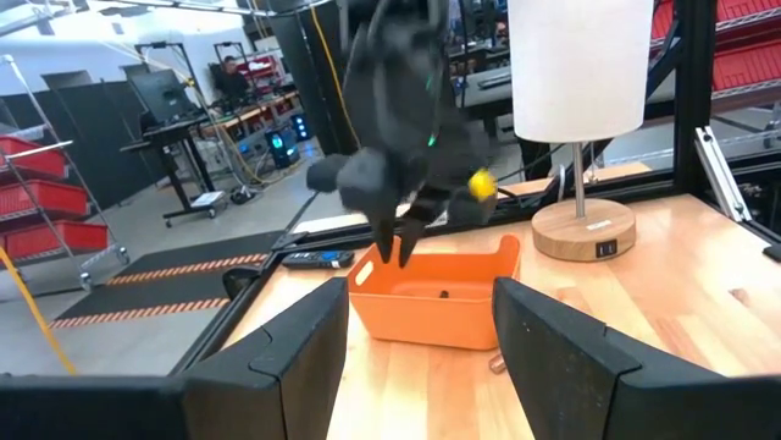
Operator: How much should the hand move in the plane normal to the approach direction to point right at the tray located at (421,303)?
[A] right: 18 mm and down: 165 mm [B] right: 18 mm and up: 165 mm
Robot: A
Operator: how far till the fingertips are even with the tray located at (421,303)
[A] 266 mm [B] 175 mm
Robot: A
